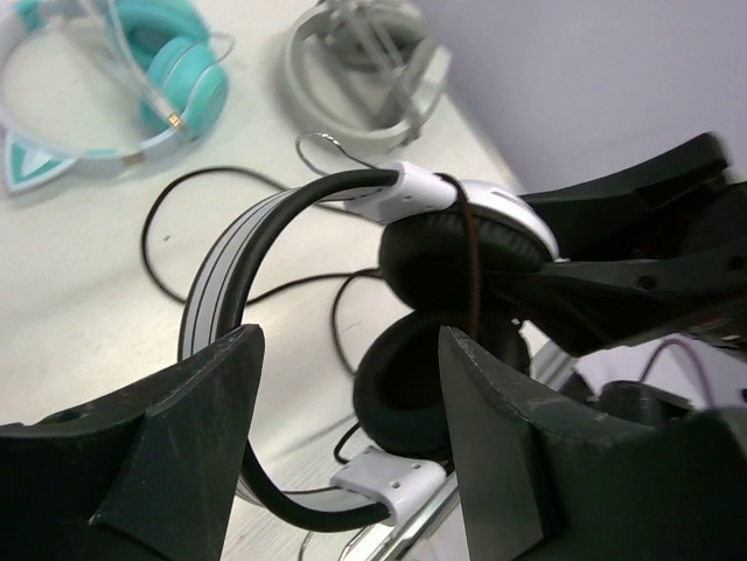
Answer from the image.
If you rotated the image a half turn, which side of the headphones at (167, 35) would the headband at (35, 160) be on, left or right?
Answer:
Right.
If your gaze crosses the photo side to side and lands on the headband at (35, 160) later than the headphones at (167, 35), which edge is it heading toward, right or left?
Answer:
Left.
Printing this photo line by line beginning at the top, would the headband at (35, 160) start printing later than the headphones at (167, 35)?
Answer:
Yes.
